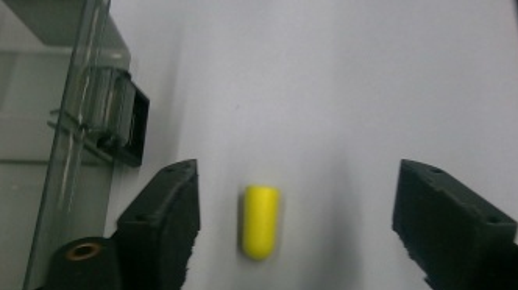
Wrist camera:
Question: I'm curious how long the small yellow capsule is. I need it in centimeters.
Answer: 2.5

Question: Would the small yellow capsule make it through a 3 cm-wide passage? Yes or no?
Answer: yes

